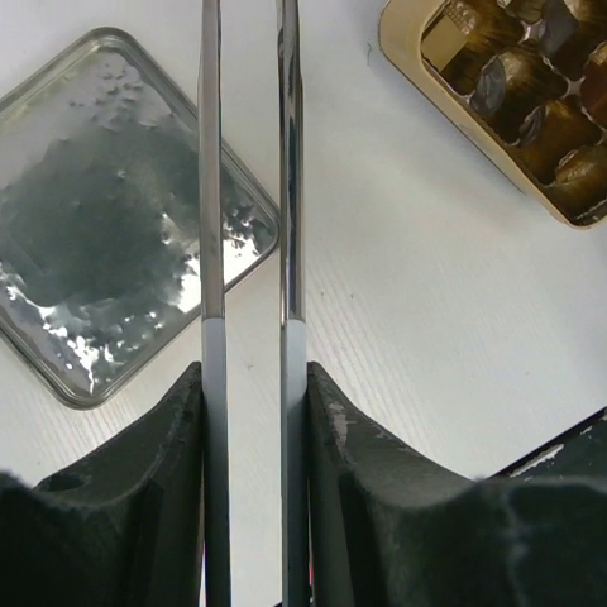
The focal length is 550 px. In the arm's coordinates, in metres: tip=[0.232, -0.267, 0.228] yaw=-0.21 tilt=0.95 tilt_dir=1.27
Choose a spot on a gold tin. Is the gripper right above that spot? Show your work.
Gold tin: pixel (581, 85)
Where the gripper would land: (215, 354)
Offset right in the image ≈ 0.240 m
Offset up in the image ≈ 0.179 m
Image right, in the arm's axes = (cos(yaw), sin(yaw)) = (cos(-0.21), sin(-0.21)) = (0.978, -0.208)
Image up, in the arm's axes = (-sin(yaw), cos(yaw)) = (0.208, 0.978)
Move = offset right × image right + offset up × image up = 0.240 × (0.978, -0.208) + 0.179 × (0.208, 0.978) = (0.272, 0.125) m
Target = tip + move = (0.232, -0.267) + (0.272, 0.125) = (0.504, -0.142) m
Length of the move = √(0.272² + 0.125²) = 0.299 m
Lined up (within 0.02 m)? 0.299 ≥ 0.02, so no
